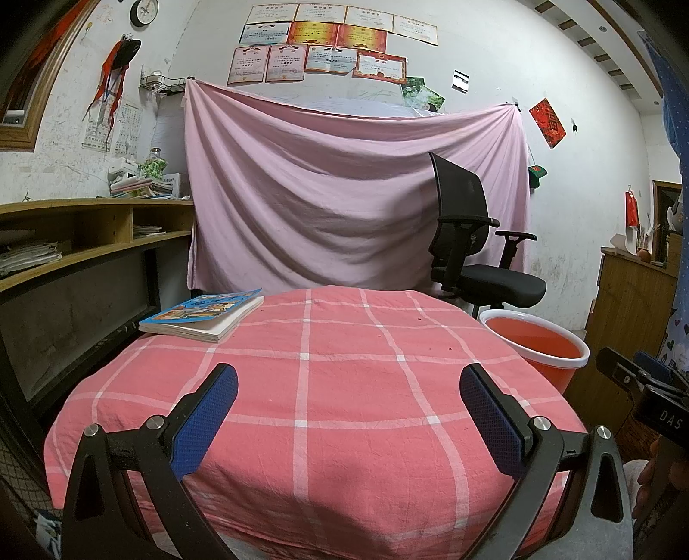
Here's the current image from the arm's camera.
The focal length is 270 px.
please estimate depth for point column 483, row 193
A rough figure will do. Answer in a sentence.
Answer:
The distance between the lens and point column 483, row 193 is 1171 millimeters.
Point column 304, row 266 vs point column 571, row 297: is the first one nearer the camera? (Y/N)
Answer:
Y.
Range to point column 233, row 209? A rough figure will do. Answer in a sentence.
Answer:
Relative to the camera, point column 233, row 209 sits at a depth of 1067 millimeters.
